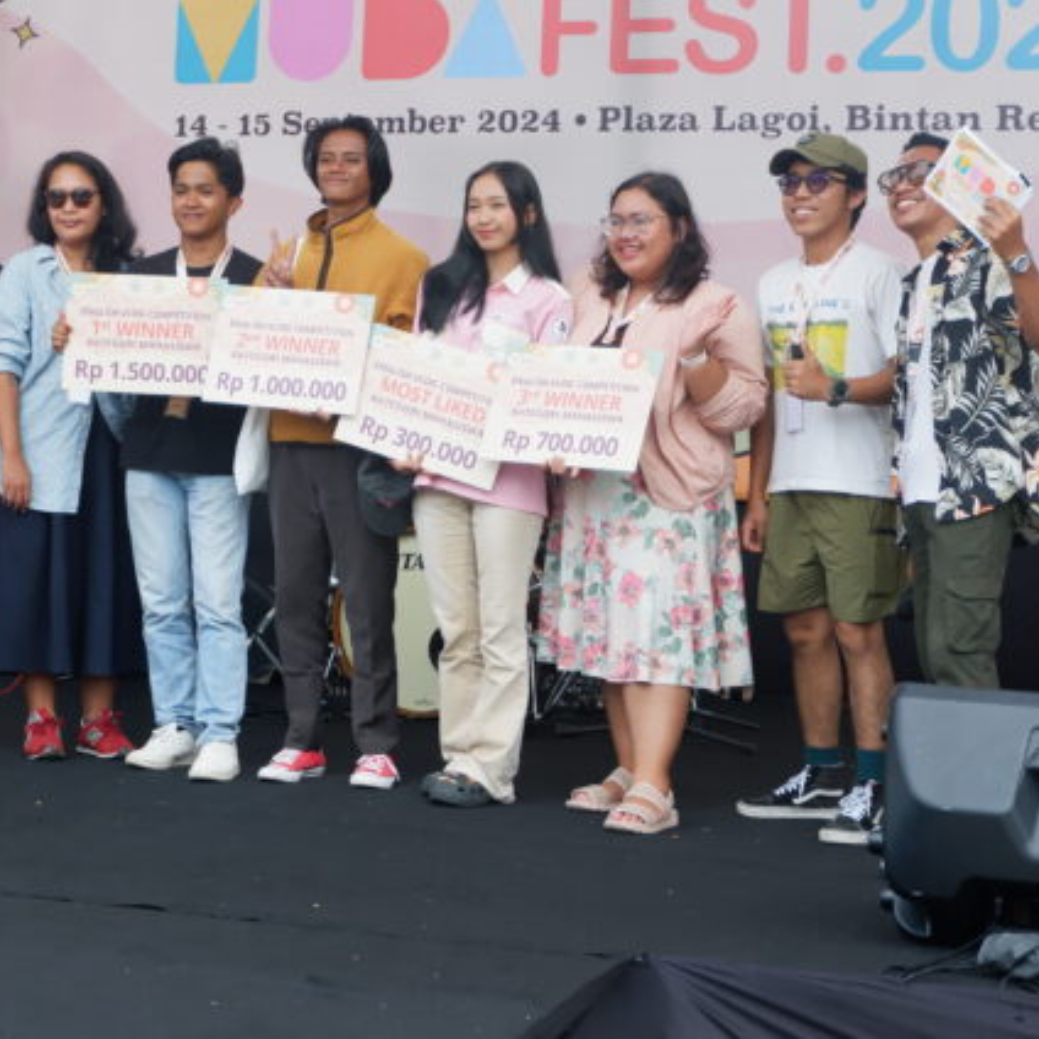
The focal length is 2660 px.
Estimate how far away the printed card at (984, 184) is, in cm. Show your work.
Edges: (947, 140), (1026, 207)
True span ≈ 24.0 cm
Span in pixels = √((1026 − 947)² + (207 − 140)²) = 104 px
Distance from the camera = focal length × true span ÷ span in pixels = 2660 × 24.0 ÷ 104 = 613.8 cm
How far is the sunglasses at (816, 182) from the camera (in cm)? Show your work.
Edges: (777, 186), (847, 178)
True span ≈ 17.2 cm
Span in pixels = √((847 − 777)² + (186 − 178)²) = 70 px
Distance from the camera = focal length × true span ÷ span in pixels = 2660 × 17.2 ÷ 70 = 653.6 cm
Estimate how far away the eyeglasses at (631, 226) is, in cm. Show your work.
Edges: (601, 225), (657, 223)
True span ≈ 13.4 cm
Span in pixels = √((657 − 601)² + (225 − 223)²) = 56 px
Distance from the camera = focal length × true span ÷ span in pixels = 2660 × 13.4 ÷ 56 = 636.5 cm
